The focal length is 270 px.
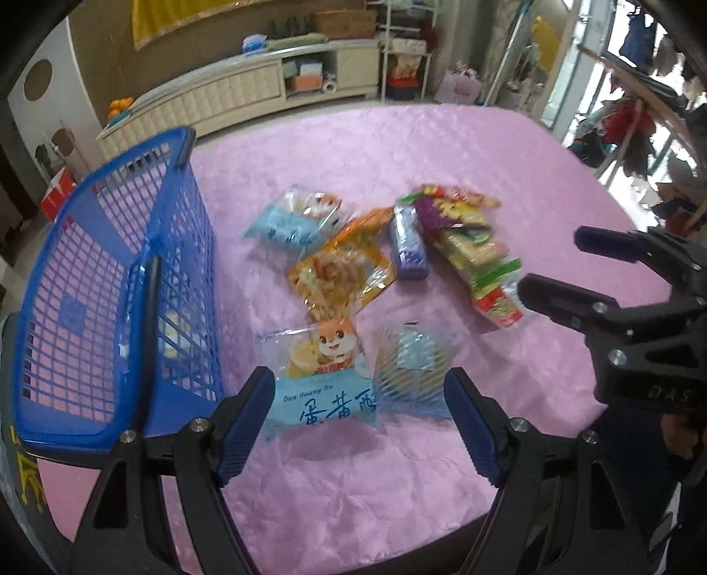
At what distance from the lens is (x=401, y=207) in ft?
0.824

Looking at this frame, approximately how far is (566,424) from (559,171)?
42.8 cm

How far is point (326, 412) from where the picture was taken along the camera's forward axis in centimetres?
14.5

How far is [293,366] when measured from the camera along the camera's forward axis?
0.160 meters

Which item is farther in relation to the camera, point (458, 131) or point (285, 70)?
point (285, 70)

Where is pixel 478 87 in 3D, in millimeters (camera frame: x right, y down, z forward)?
(759, -1304, 1192)

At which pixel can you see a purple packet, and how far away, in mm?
(409,243), 229 mm

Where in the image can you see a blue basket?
(102,283)

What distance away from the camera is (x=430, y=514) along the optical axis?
142 mm

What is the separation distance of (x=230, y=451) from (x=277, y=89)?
5.251 feet

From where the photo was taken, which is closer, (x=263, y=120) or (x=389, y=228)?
(x=389, y=228)

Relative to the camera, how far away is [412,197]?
270mm

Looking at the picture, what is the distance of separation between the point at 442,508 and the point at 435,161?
0.387m

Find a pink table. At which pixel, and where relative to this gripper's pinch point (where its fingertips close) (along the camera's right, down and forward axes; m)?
(354, 146), offset (-0.004, -0.244, 0.208)

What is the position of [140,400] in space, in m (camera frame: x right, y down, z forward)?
(-0.086, 0.041, 0.076)

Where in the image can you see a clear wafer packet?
(411, 367)

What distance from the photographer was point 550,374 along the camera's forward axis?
19.0cm

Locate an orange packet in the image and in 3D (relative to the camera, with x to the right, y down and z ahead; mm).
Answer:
(340, 274), at (-13, -17, 216)

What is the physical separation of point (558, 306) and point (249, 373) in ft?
0.664

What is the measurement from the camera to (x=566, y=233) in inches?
10.81

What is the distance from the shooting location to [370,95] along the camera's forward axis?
1333 mm

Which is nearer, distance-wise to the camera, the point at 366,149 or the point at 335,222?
the point at 335,222

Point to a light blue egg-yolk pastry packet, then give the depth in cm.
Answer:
[323,389], 15.1 cm
